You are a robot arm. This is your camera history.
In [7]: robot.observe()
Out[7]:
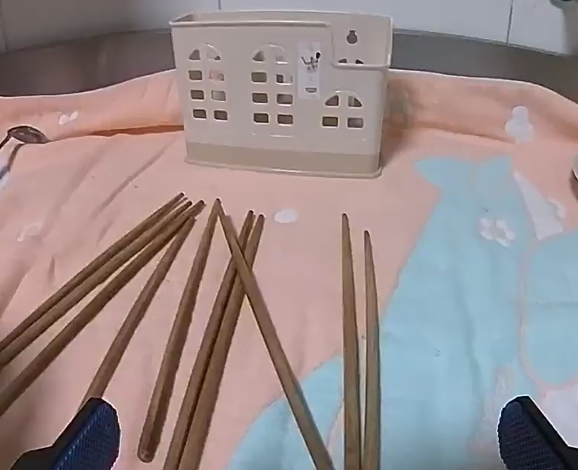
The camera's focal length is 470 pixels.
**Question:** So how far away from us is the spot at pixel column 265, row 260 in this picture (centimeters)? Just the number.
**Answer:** 32.8

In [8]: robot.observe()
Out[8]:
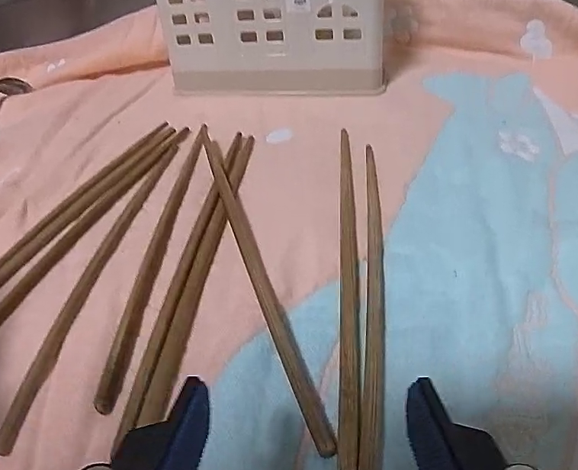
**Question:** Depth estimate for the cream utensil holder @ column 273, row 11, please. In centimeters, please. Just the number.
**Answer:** 34.1

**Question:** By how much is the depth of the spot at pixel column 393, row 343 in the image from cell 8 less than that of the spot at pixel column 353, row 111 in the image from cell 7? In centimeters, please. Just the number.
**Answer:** 20.7

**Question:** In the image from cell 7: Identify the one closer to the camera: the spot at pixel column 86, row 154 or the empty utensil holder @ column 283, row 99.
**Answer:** empty utensil holder @ column 283, row 99

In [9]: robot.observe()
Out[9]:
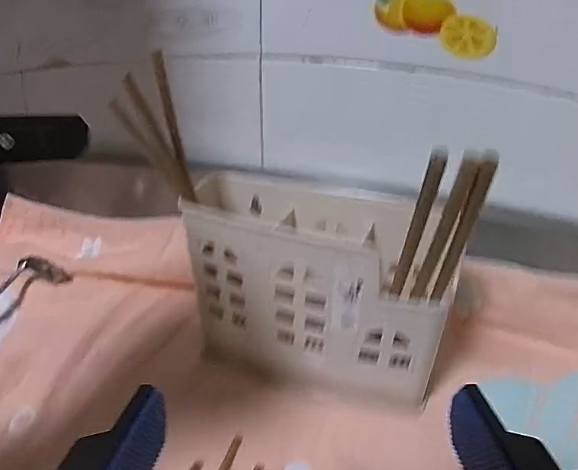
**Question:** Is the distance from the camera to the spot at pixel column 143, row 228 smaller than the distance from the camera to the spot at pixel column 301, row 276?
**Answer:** No

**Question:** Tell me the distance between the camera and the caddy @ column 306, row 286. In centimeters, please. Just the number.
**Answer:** 30.1

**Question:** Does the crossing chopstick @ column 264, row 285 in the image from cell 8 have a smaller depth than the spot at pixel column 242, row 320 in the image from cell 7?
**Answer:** Yes

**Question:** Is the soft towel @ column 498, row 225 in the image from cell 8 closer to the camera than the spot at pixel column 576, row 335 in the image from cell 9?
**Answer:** Yes

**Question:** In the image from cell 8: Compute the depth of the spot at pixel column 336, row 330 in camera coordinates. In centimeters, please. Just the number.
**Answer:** 19.6

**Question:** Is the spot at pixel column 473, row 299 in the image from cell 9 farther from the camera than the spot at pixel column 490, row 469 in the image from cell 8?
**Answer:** Yes

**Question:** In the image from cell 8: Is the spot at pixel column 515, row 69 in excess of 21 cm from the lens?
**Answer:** Yes

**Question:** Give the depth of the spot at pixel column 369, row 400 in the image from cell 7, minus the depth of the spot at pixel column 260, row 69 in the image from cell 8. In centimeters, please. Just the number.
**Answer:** -15.0

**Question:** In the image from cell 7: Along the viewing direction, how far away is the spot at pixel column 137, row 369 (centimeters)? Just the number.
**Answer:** 24.7

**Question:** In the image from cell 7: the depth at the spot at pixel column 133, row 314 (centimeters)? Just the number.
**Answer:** 27.9

